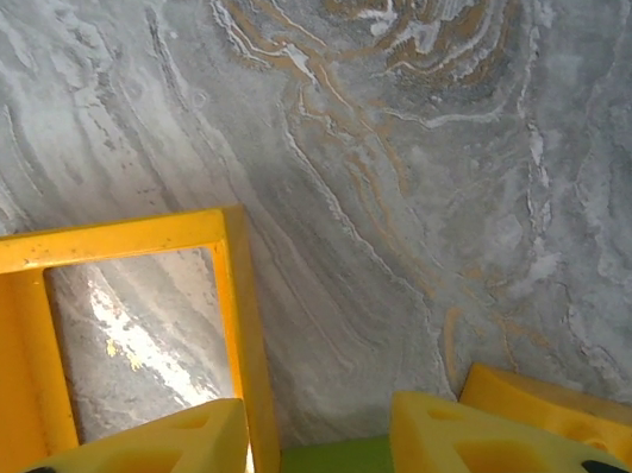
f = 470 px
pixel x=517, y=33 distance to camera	0.12m.
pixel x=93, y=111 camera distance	0.12m.
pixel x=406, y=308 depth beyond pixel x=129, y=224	0.04m.
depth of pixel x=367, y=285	0.12m.
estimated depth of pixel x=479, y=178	0.12m.
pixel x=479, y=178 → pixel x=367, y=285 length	0.04m.
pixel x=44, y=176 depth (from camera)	0.12m.
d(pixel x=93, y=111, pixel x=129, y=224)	0.05m.
